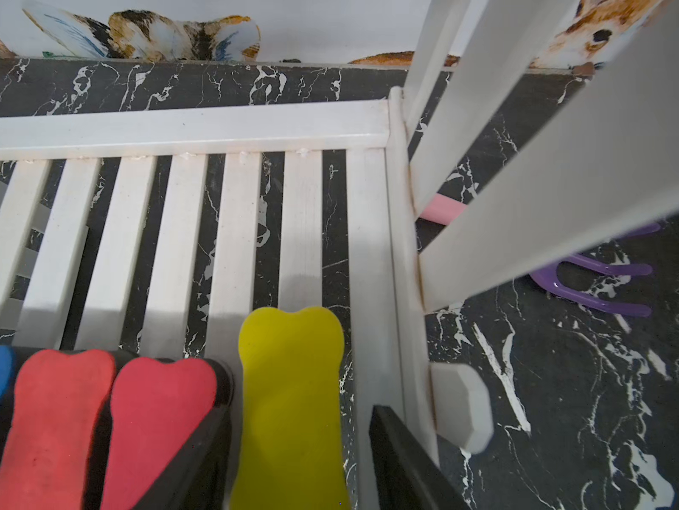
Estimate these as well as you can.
In this photo, of the spot at pixel (579,385) and the spot at pixel (61,58), the more distant one is the spot at pixel (61,58).
The vector from the spot at pixel (545,324) to the spot at pixel (130,151) has a length of 0.329 m.
The range from the camera to the spot at pixel (484,317) is 0.264 m.
Of the spot at pixel (520,430) and the spot at pixel (128,239), the lower depth value goes to the spot at pixel (128,239).
